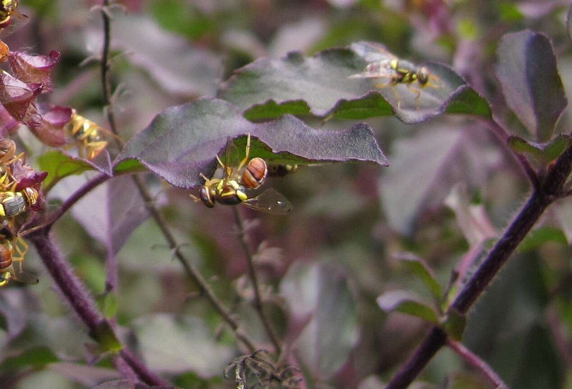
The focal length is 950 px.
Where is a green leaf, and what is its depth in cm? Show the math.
Location: (219, 121)
Opposite edges: (126, 144), (375, 142)
Span in pixels = √((375 − 126)² + (144 − 142)²) = 249 px
Actual span ≈ 2.1 cm
Depth = focal length × actual span / span in pixels = 950 × 2.1 / 249 = 8.0 cm
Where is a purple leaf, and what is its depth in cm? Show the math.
Location: (343, 92)
Opposite edges: (226, 83), (486, 104)
Span in pixels = √((486 − 226)² + (104 − 83)²) = 261 px
Actual span ≈ 2.5 cm
Depth = focal length × actual span / span in pixels = 950 × 2.5 / 261 = 9.1 cm
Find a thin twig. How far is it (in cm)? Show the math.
Location: (256, 283)
Opposite edges: (233, 206), (277, 354)
Span in pixels = √((277 − 233)² + (354 − 206)²) = 154 px
Actual span ≈ 1.7 cm
Depth = focal length × actual span / span in pixels = 950 × 1.7 / 154 = 10.5 cm
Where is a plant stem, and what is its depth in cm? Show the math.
Location: (188, 266)
Opposite edges: (133, 177), (251, 352)
Span in pixels = √((251 − 133)² + (352 − 177)²) = 211 px
Actual span ≈ 2.3 cm
Depth = focal length × actual span / span in pixels = 950 × 2.3 / 211 = 10.4 cm
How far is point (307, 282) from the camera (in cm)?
12.0
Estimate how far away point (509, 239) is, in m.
0.092
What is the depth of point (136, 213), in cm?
10.4
